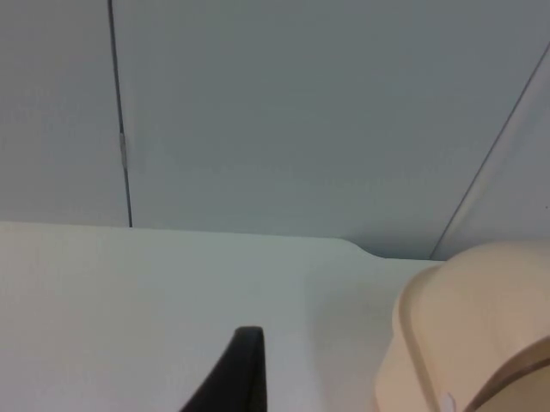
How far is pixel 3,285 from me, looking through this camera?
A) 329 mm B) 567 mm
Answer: B
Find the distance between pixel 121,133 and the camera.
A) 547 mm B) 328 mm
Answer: A
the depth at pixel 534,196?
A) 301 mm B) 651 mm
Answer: B
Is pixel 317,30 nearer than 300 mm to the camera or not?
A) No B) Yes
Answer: A
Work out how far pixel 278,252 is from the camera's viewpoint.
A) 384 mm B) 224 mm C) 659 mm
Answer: C
